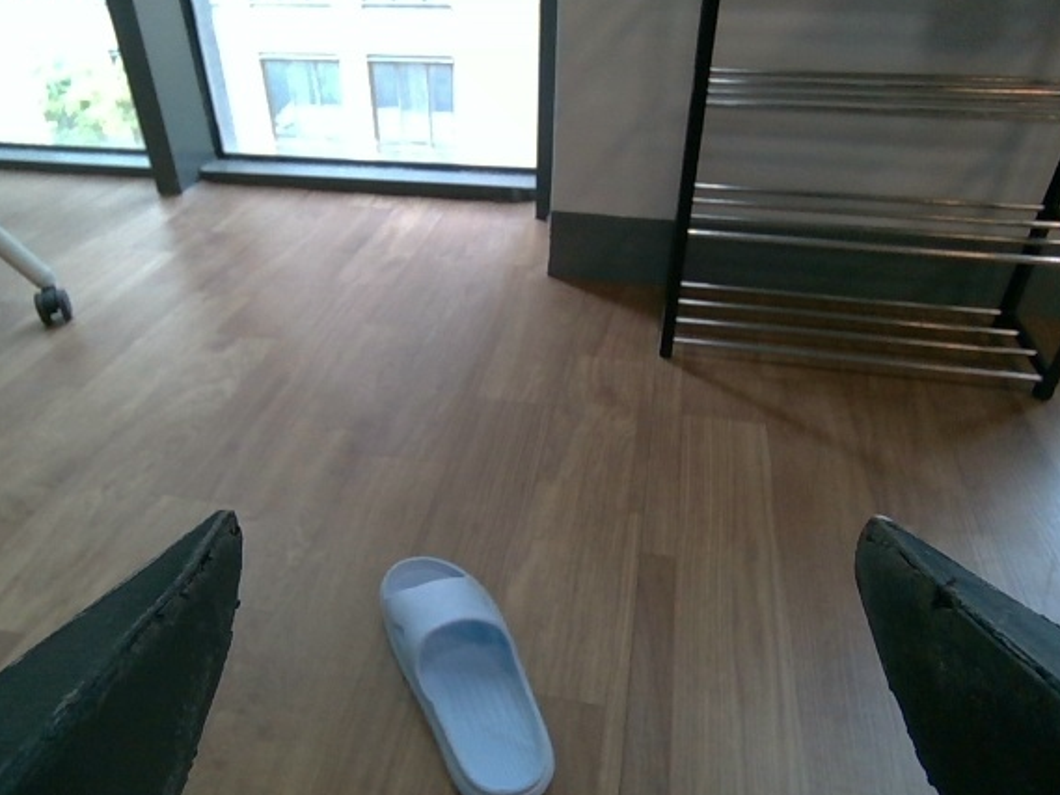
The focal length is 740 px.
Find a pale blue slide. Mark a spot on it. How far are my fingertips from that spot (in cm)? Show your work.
Where the fingertips would meet: at (547, 536), depth ~ 10.0 cm
Pale blue slide: at (448, 635), depth ~ 66.8 cm
Forward = object depth - fingertip depth = 66.8 - 10.0 = 56.8 cm
Right of the fingertips ~ -4.5 cm
Down from the fingertips ~ 21.7 cm
Distance = sqrt(forward**2 + right**2 + down**2) = sqrt(56.8**2 + (-4.5)**2 + 21.7**2) = 61.0 cm
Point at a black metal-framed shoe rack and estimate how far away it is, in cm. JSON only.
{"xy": [975, 341], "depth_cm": 112.4}
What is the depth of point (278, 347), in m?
1.115
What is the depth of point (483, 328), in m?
1.163
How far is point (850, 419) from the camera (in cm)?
95.0
